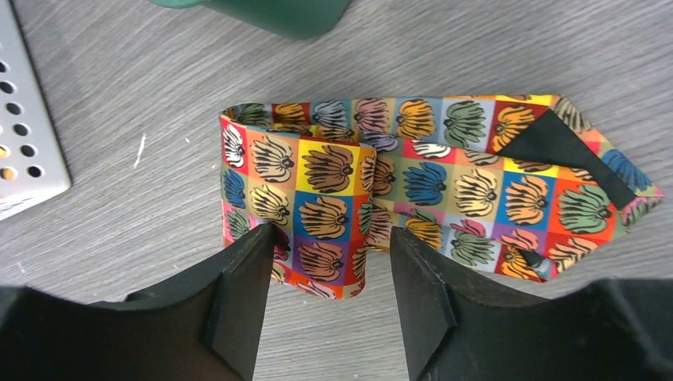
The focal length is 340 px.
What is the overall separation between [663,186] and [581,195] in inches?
1.17

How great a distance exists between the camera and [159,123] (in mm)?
217

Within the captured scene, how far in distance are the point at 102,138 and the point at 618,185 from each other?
0.966 ft

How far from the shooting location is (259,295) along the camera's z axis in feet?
0.407

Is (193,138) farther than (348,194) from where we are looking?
Yes

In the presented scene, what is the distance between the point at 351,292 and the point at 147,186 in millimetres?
165

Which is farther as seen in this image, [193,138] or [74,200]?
[74,200]

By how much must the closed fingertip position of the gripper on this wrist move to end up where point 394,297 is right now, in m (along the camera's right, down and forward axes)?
(0.033, 0.036, 0.027)

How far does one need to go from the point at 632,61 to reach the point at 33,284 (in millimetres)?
431

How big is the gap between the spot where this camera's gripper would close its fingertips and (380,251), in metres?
0.036

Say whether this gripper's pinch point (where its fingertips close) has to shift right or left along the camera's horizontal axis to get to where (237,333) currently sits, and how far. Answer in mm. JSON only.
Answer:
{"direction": "left", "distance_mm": 25}

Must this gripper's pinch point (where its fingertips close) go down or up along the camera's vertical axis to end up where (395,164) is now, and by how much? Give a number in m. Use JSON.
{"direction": "up", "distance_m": 0.030}

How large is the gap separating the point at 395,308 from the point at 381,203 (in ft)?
0.193

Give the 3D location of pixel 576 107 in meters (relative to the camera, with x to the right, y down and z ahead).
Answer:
(0.097, -0.034, 0.137)

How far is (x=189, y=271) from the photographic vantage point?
3.72 inches

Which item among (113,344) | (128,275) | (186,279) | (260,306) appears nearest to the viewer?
(113,344)

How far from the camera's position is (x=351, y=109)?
165 mm

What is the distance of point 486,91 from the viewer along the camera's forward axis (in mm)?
148

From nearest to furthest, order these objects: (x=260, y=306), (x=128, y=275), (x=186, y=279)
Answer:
(x=186, y=279), (x=260, y=306), (x=128, y=275)

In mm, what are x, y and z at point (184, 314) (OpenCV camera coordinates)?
(-28, 23, 64)

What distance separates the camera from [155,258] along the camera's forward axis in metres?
0.235

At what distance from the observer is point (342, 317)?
0.620 feet

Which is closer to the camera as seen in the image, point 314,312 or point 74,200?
point 314,312

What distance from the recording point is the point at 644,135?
130 millimetres

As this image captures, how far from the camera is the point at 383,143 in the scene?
15.6 centimetres

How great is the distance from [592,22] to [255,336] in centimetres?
17.2

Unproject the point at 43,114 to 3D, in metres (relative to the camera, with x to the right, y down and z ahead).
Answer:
(-0.213, -0.055, 0.246)
